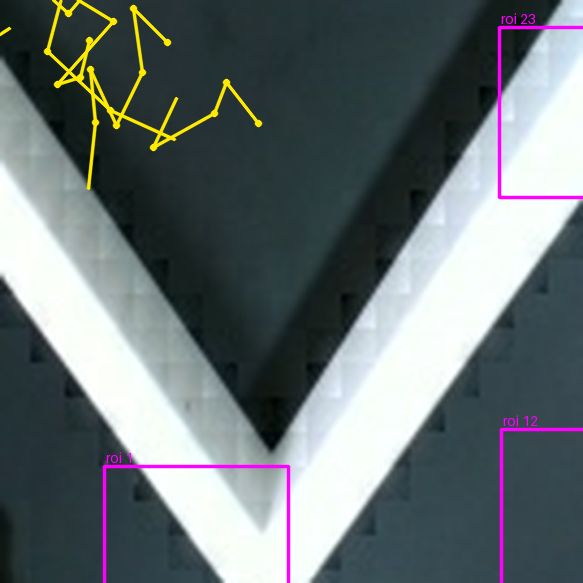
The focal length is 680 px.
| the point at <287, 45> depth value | 24 cm. |
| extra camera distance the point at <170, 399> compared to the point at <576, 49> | 4 cm. |
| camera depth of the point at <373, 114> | 24 cm. |
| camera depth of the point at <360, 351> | 25 cm. |
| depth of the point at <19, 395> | 28 cm. |
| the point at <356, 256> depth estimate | 26 cm. |
